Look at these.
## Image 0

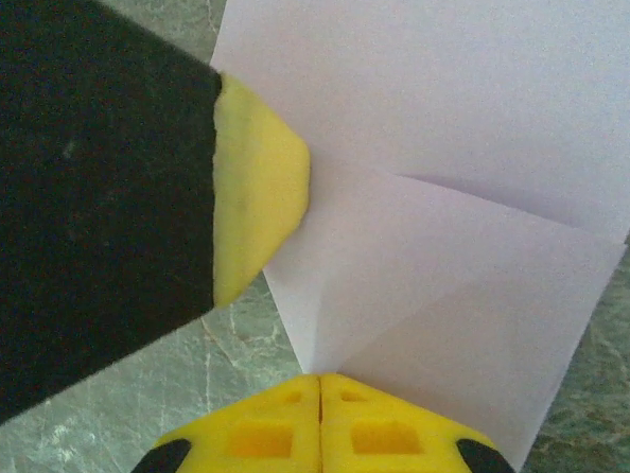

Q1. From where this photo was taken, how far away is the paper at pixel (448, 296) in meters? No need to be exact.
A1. 0.08 metres

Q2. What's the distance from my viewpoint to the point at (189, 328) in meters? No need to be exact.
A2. 0.11 metres

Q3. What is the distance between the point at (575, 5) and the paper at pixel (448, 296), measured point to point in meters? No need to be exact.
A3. 0.06 metres

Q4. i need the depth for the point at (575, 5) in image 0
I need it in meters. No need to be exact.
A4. 0.07 metres

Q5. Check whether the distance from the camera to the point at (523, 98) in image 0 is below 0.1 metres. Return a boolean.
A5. true

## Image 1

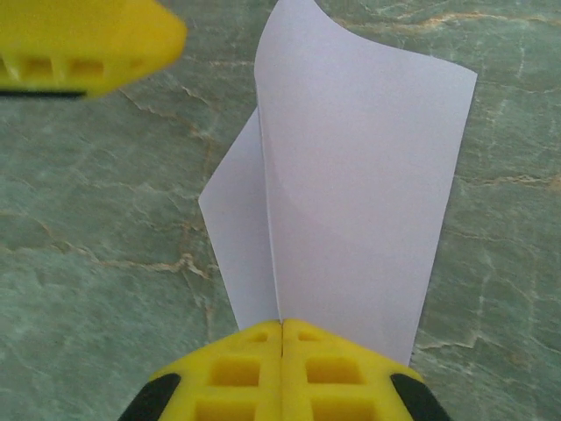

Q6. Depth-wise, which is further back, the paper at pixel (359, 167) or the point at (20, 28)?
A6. the paper at pixel (359, 167)

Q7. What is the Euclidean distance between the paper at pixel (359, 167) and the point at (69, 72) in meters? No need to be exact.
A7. 0.11 metres

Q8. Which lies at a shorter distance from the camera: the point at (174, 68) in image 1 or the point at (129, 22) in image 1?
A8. the point at (129, 22) in image 1

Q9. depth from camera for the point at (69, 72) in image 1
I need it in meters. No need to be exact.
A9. 0.10 metres

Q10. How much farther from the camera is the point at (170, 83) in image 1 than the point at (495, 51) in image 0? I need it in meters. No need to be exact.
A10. 0.12 metres

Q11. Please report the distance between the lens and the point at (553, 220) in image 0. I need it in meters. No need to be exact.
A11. 0.07 metres

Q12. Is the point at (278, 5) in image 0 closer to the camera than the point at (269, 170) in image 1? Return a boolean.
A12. true

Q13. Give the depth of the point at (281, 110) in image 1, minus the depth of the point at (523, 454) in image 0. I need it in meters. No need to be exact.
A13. 0.09 metres

